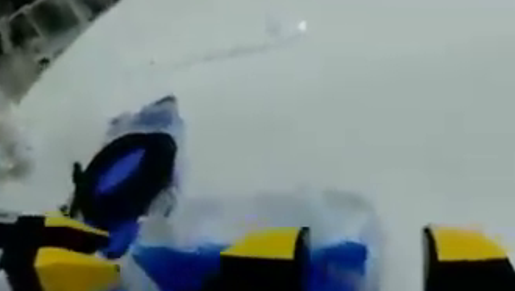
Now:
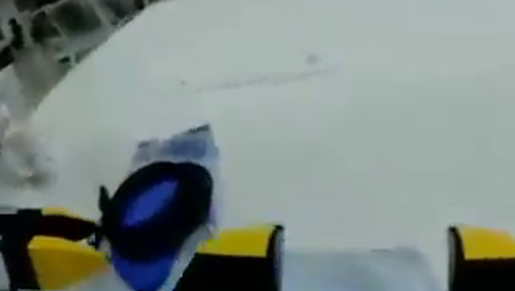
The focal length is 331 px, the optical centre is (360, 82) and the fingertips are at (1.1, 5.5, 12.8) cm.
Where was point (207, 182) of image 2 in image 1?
[171, 148]
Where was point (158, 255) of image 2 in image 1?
[125, 220]
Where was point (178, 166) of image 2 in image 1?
[147, 136]
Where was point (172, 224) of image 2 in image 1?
[138, 191]
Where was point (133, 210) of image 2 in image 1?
[104, 181]
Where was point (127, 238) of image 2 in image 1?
[98, 209]
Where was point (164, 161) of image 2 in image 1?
[134, 133]
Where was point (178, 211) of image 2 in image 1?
[144, 178]
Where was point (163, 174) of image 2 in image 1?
[132, 145]
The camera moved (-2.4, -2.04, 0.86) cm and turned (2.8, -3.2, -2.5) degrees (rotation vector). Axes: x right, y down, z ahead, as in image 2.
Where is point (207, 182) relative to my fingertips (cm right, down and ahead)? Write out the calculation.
Same point in image 1: (171, 148)
Lens distortion: too large to triangulate
Estimated depth ≈ 23.9 cm
Right of the camera ≈ -12.4 cm
Down from the camera ≈ 8.1 cm
From the fingertips = (right, down, depth) − fingertips = (-12.4, 8.1, 23.9) − (1.1, 5.5, 12.8) = (-13.5, 2.6, 11.1) cm
Between the fingers? no
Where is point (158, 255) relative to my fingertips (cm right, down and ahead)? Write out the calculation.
Same point in image 1: (125, 220)
Lens distortion: too large to triangulate
Estimated depth ≈ 18.5 cm
Right of the camera ≈ -14.9 cm
Down from the camera ≈ 12.7 cm
From the fingertips = (right, down, depth) − fingertips = (-14.9, 12.7, 18.5) − (1.1, 5.5, 12.8) = (-16.0, 7.2, 5.7) cm
Between the fingers? no
